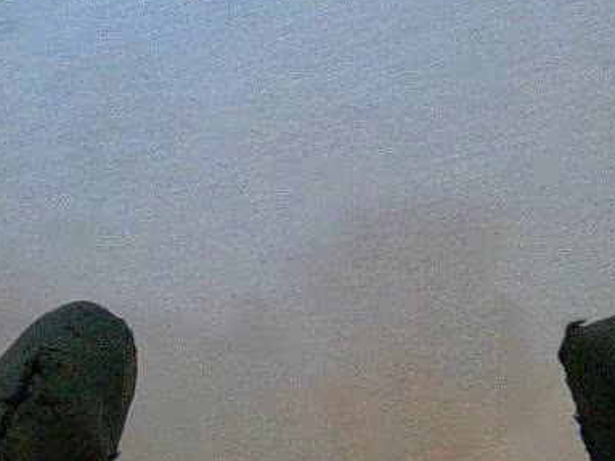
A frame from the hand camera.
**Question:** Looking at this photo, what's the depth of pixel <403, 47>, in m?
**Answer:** approximately 0.197 m

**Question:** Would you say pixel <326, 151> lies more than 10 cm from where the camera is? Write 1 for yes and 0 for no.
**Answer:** 1

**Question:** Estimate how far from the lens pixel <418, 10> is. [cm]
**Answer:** approximately 19.1 cm

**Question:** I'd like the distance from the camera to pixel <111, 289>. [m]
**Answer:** approximately 0.269 m

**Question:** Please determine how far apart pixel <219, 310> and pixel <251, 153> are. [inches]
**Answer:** approximately 2.8 in

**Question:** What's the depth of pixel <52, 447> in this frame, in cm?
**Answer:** approximately 6.9 cm

